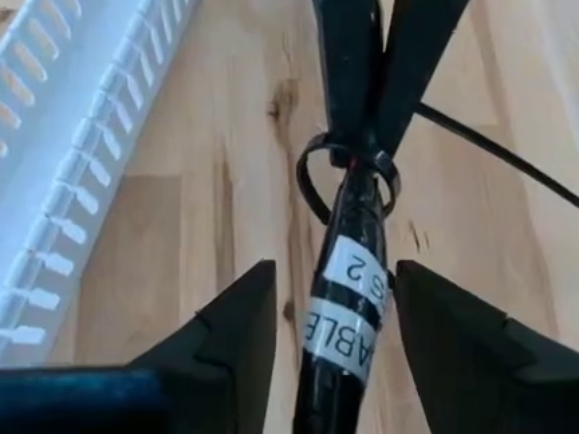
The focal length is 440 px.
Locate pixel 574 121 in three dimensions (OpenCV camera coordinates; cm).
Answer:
(16.6, -5.6, 24.4)

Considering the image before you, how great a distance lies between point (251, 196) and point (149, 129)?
0.210ft

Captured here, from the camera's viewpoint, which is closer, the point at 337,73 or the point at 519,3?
the point at 337,73

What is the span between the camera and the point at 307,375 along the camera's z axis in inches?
2.85

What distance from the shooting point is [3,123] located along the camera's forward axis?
0.20 metres

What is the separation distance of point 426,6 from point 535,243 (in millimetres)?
174

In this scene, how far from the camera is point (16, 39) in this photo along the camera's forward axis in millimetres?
191

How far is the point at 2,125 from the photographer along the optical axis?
0.20m

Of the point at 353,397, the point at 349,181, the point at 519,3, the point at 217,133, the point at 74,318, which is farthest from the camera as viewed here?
the point at 519,3

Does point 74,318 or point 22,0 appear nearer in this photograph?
point 74,318

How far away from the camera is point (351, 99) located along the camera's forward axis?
3.73 inches

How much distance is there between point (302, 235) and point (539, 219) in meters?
0.13

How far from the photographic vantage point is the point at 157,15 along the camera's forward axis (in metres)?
0.20

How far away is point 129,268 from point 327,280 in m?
0.15

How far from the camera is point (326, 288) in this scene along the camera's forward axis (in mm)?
79

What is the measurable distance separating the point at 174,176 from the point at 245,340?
16.6cm

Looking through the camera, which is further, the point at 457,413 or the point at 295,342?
the point at 295,342

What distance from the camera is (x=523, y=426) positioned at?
0.187 feet

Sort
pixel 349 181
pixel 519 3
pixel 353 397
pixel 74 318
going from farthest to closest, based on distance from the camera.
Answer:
pixel 519 3
pixel 74 318
pixel 349 181
pixel 353 397

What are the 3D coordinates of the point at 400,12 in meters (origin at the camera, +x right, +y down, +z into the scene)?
(0.024, -0.044, 0.091)

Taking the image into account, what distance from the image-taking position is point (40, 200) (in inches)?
8.25

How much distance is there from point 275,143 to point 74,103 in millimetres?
105

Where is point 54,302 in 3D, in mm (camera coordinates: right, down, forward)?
(-98, 35, 185)
